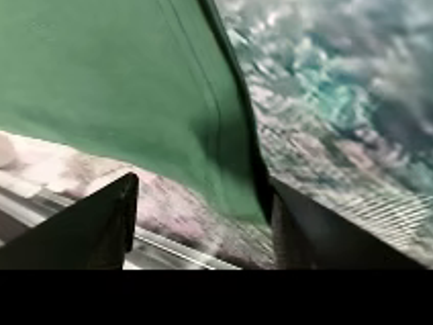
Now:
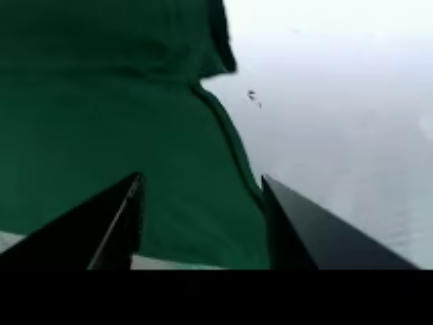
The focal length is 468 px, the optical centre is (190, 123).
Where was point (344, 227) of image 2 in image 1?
on the gripper
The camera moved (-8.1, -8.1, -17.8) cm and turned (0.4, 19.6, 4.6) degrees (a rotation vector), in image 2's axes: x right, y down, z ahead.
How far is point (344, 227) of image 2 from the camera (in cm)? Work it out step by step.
Same point in image 1: it moves with the camera, so can't triangulate
Estimated depth ~ 16.4 cm
